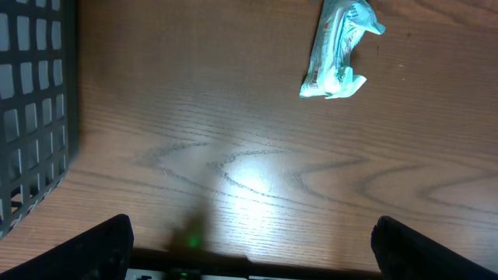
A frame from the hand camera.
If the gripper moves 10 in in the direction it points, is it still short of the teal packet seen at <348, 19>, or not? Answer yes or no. no
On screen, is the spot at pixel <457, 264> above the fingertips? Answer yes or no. no
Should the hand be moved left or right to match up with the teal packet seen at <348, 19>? right
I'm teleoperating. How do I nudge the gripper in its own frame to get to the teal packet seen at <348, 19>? right 3.8 in, up 2.8 in, forward 8.0 in
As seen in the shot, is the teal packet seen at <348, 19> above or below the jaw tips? above
